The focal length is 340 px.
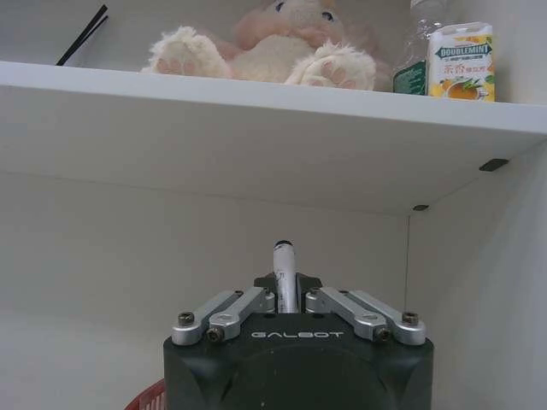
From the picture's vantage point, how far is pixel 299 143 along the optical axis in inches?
9.75

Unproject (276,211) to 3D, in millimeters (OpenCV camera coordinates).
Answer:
(9, 5, 429)

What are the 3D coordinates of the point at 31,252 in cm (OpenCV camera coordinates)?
(-31.3, 5.9, 43.6)

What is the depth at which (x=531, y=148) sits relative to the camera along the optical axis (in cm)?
20.6

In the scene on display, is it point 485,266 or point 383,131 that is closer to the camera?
point 383,131

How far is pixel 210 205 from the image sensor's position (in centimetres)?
43.6

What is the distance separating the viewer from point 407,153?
0.24 meters

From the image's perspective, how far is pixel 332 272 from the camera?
410 millimetres

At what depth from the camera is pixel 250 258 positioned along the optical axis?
41.9 centimetres

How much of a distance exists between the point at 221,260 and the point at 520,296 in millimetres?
305

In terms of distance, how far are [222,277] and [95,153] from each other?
20.0 cm

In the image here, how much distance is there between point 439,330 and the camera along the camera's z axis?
0.985ft

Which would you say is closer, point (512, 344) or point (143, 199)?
point (512, 344)

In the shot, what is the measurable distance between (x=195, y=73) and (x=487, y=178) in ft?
0.77

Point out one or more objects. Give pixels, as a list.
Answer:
- pen (284, 275)

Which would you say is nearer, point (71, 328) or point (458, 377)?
point (458, 377)

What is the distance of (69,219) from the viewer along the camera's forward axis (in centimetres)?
44.2

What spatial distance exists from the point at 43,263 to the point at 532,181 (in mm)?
517
